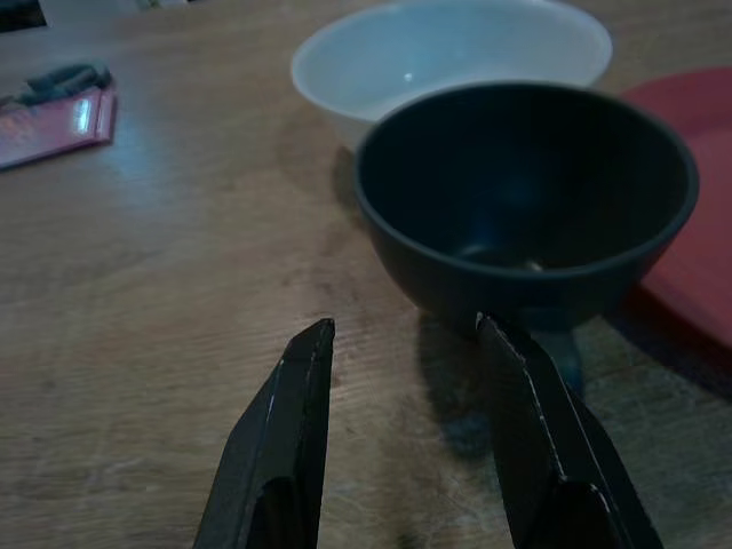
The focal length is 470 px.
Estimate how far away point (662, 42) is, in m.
0.310
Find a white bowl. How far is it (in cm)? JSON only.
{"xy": [390, 54], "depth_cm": 29.3}
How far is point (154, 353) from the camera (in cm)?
18.1
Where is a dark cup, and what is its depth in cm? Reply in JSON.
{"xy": [519, 203], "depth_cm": 17.6}
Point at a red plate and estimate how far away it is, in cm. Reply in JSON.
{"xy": [690, 280], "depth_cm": 15.9}
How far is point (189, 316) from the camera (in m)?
0.192
